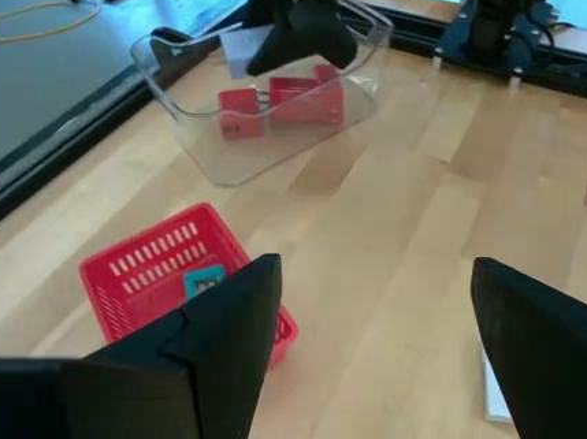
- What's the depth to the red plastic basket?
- 37.7 cm
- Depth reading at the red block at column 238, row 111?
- 52.0 cm
